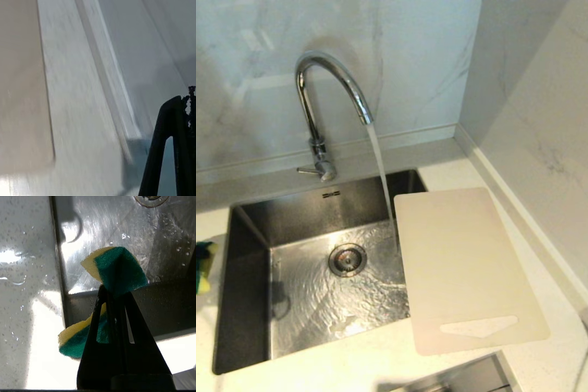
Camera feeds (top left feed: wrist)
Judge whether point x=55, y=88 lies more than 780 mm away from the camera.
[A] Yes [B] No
B
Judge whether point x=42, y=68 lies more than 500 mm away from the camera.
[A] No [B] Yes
A
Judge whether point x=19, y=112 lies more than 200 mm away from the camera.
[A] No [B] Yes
B
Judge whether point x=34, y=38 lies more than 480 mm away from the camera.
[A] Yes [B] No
B
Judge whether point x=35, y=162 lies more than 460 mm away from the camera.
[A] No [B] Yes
A
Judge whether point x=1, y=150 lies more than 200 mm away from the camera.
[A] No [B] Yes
B
